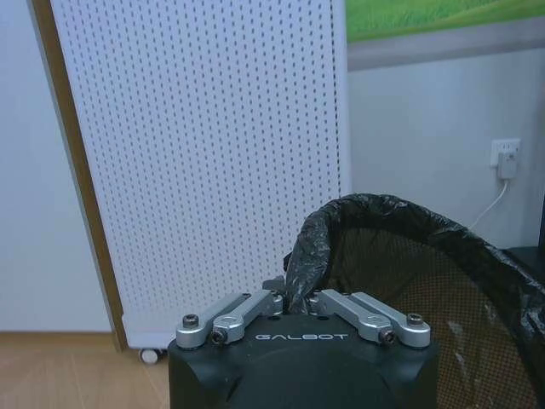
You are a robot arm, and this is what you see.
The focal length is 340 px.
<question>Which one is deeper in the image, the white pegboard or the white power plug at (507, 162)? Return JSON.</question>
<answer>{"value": "white power plug"}</answer>
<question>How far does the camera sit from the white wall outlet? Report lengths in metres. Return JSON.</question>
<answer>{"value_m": 1.053}</answer>
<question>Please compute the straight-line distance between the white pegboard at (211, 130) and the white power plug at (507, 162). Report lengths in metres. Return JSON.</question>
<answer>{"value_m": 0.940}</answer>
